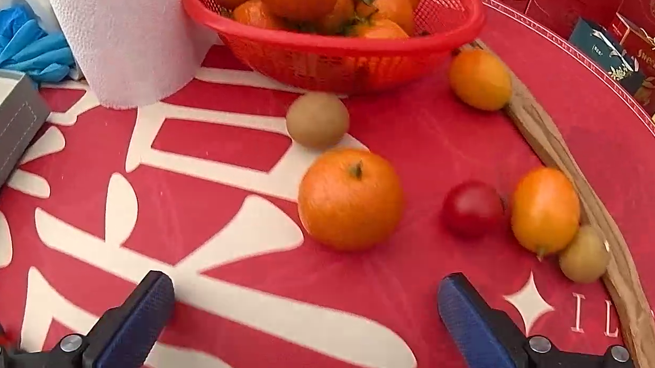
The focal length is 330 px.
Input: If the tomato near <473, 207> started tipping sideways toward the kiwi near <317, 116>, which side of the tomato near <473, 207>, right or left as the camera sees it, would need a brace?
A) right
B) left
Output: B
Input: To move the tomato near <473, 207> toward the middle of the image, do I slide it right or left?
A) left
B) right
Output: A
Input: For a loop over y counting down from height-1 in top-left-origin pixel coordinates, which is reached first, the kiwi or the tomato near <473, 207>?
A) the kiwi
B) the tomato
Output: B
